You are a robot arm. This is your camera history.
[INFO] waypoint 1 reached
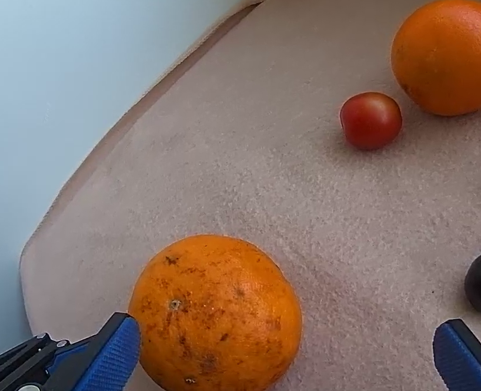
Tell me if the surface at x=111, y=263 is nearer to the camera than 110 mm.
no
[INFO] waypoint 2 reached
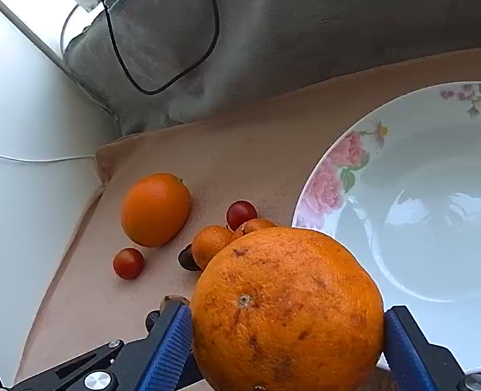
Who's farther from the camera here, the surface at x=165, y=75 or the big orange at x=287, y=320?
the surface at x=165, y=75
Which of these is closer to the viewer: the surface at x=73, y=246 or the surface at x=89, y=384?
the surface at x=89, y=384
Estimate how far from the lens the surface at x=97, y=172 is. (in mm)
571 mm
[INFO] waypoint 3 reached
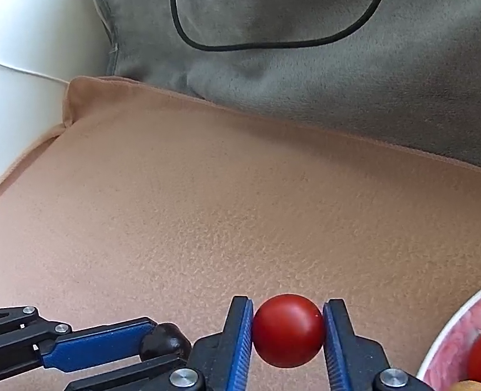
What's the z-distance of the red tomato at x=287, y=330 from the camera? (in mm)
110 mm
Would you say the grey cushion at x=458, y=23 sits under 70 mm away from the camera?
no
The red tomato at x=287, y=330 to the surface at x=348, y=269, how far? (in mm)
93 mm
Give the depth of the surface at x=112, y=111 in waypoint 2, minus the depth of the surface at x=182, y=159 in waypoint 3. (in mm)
265 mm
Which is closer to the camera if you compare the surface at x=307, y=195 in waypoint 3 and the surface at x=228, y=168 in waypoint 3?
the surface at x=307, y=195 in waypoint 3
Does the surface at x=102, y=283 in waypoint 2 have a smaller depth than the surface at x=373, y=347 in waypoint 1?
no
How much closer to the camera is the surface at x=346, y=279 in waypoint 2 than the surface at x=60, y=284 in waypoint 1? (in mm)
137 mm
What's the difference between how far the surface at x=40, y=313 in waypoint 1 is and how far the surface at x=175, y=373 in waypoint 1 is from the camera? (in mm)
123 mm
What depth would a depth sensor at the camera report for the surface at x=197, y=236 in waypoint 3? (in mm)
236 mm
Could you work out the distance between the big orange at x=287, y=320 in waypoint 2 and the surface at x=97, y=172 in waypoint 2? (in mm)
541 mm
